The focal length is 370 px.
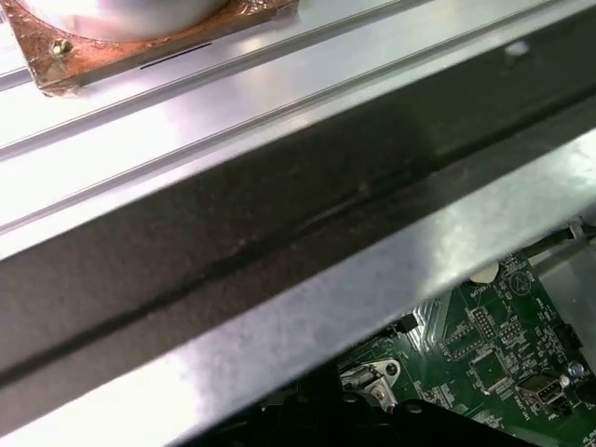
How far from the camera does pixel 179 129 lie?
20.8cm

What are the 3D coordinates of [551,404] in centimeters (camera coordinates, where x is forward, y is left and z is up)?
(18.1, -12.6, -8.8)

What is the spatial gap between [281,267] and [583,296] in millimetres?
252

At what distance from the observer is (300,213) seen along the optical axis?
1.18 inches

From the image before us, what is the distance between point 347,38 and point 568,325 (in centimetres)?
20.7

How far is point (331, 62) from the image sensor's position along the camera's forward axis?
229mm

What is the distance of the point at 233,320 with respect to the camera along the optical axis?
0.029 meters

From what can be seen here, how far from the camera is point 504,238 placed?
0.112 feet

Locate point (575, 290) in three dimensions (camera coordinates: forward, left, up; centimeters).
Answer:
(21.4, -16.4, -3.7)

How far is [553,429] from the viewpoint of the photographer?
18.3 cm

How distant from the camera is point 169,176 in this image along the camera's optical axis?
20.2 centimetres

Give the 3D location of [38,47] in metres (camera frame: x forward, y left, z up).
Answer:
(0.198, 0.139, 0.098)

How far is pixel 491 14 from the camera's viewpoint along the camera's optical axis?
251mm

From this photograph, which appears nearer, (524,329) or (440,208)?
(440,208)

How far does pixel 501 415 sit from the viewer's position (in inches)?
7.10

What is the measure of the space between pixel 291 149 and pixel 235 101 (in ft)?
0.658

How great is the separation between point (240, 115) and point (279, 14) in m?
0.073

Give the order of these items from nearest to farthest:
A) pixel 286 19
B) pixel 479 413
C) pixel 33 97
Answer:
pixel 479 413
pixel 33 97
pixel 286 19

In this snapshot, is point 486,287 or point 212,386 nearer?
point 212,386

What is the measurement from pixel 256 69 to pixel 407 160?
0.697 feet

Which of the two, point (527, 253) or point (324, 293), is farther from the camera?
point (527, 253)

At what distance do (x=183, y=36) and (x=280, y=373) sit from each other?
0.228 metres

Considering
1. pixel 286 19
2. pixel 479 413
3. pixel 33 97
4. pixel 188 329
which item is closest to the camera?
pixel 188 329
